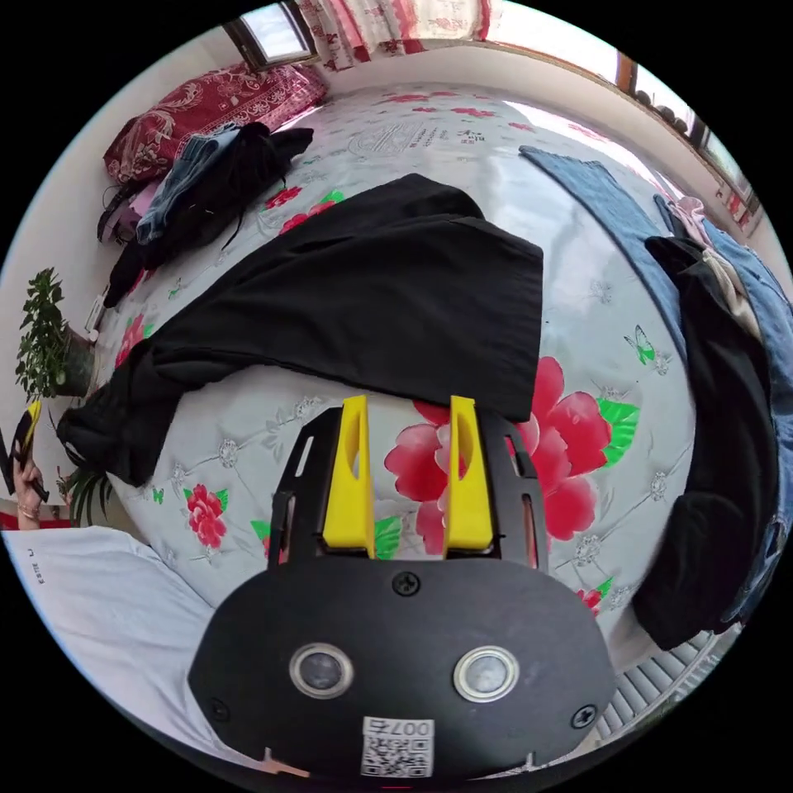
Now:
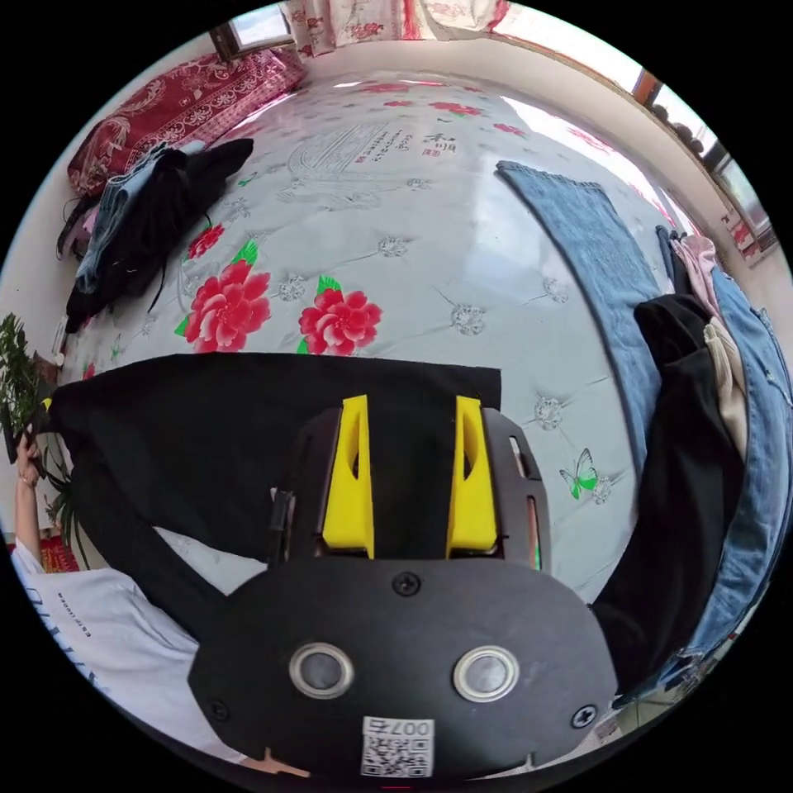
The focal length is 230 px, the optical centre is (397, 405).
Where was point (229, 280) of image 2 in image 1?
[318, 214]
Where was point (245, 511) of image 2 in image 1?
[334, 379]
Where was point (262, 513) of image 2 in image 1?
[356, 375]
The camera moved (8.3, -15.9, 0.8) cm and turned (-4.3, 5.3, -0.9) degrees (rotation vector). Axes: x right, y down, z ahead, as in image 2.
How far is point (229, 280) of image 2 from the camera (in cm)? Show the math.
Same point in image 1: (318, 214)
Lens distortion: too large to triangulate
Depth ≈ 24.0 cm
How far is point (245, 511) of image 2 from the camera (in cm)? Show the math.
Same point in image 1: (334, 379)
Lens distortion: too large to triangulate
Depth ≈ 20.5 cm
